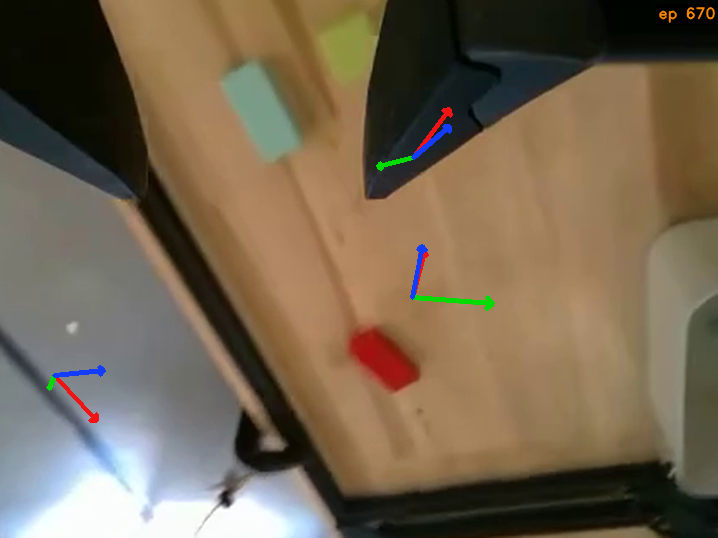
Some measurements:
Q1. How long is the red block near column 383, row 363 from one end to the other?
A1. Estimated 66 millimeters.

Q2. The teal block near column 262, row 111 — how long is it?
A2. 64 millimeters end to end.

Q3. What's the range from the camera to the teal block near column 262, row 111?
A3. About 359 millimeters.

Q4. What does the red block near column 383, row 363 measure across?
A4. 37 millimeters

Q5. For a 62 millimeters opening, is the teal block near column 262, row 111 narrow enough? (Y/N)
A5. Y

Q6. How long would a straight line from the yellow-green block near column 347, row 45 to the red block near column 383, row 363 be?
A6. They're about 265 millimeters apart.

